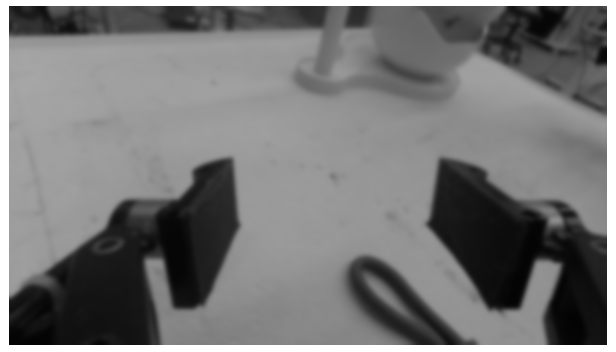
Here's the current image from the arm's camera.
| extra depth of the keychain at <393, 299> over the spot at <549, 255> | 9.2 cm |
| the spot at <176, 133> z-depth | 22.5 cm |
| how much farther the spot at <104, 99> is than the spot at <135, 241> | 16.9 cm |
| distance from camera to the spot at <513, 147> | 33.6 cm |
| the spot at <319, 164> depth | 23.6 cm |
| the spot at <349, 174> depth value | 23.5 cm |
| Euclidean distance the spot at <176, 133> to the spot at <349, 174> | 13.3 cm |
